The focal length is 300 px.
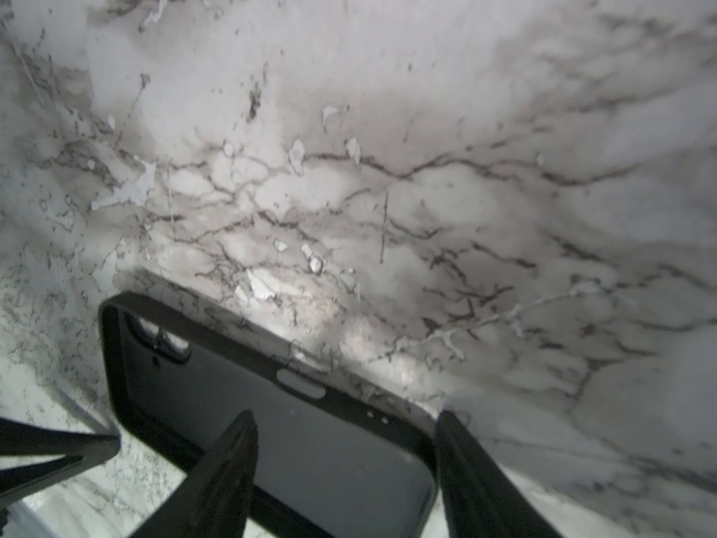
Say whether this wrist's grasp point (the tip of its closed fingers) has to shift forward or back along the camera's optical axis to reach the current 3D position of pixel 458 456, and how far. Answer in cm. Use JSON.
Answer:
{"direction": "back", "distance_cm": 1.7}

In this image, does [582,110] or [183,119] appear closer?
[582,110]

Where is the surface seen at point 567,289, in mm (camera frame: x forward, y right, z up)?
(77, 52, -5)

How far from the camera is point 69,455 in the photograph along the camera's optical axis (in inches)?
6.54

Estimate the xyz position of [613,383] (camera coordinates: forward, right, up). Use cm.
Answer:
(7.9, 6.4, -2.7)

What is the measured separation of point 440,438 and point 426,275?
48 millimetres

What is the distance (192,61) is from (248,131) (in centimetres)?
3.0

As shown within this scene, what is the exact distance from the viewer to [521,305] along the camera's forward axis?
82 millimetres

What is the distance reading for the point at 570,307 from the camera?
78 mm

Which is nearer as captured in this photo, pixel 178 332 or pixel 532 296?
pixel 532 296

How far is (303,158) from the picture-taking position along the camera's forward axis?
0.092 metres

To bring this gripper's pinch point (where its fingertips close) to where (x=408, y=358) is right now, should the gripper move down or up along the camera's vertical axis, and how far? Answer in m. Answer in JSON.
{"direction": "up", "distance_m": 0.021}

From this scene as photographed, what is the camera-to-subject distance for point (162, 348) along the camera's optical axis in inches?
5.31

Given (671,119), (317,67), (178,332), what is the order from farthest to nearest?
(178,332) → (317,67) → (671,119)

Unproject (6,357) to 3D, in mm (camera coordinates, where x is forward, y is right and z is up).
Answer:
(202, -247, -58)

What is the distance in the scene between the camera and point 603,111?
6.6 cm

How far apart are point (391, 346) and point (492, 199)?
2.00 inches

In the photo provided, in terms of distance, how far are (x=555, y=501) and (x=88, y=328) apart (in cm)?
21.6

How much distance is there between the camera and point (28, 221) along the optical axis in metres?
0.153

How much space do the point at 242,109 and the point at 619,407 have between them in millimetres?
133

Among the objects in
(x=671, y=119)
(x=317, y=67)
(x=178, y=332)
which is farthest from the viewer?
(x=178, y=332)

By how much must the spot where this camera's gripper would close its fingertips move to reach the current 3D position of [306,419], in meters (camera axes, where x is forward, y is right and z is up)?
(0.020, -0.016, -0.006)

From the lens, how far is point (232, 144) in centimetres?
9.9

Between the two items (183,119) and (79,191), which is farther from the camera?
(79,191)

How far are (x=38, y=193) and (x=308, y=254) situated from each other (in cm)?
15.3

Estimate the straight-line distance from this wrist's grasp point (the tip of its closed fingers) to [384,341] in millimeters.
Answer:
29

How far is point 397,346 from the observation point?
97 mm
